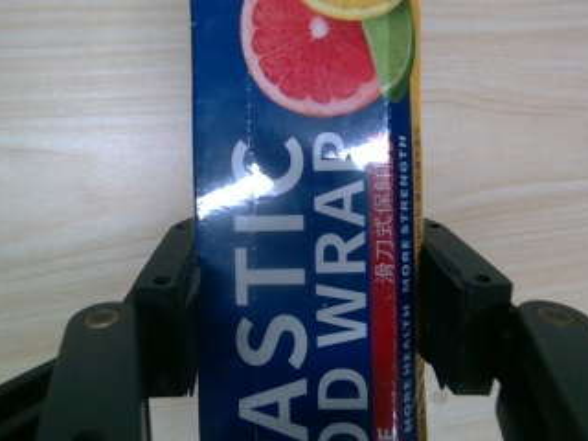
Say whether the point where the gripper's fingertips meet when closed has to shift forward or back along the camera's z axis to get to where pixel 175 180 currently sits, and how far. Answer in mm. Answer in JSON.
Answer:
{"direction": "forward", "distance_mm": 23}

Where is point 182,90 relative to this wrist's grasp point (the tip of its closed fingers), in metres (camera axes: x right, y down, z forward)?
(-0.040, -0.053, 0.022)

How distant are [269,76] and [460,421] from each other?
15.8cm

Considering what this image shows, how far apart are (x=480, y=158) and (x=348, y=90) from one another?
0.345 ft

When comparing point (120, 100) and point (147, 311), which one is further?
point (120, 100)

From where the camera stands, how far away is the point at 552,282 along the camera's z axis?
0.170 metres

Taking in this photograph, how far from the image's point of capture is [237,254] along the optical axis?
7.5cm

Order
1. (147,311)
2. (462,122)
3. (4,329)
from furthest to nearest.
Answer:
(462,122)
(4,329)
(147,311)

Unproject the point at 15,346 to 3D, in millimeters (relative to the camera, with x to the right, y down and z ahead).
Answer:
(-95, 43, 129)

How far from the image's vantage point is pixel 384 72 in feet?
0.252

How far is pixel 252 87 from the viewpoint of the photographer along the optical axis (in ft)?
0.246

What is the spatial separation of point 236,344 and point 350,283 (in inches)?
0.96

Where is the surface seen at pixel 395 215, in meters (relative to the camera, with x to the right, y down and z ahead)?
(0.019, -0.001, 0.075)

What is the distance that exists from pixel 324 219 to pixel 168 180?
0.081 metres

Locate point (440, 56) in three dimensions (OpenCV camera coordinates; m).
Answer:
(0.055, -0.062, 0.155)

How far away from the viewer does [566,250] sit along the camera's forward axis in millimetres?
171

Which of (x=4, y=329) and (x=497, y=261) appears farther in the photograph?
(x=497, y=261)

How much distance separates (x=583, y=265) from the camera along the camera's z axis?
0.173m

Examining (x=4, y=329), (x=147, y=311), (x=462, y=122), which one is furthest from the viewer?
(x=462, y=122)

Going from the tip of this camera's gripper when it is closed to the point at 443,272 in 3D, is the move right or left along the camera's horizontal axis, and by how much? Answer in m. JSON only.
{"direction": "right", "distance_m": 0.025}

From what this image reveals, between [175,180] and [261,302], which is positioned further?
[175,180]

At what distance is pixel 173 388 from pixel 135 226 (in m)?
0.077

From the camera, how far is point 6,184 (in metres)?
0.126

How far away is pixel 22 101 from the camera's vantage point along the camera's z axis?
126 millimetres

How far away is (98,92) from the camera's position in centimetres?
13.1

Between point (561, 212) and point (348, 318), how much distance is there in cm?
13.8

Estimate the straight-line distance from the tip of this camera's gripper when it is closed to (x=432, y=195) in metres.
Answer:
0.069
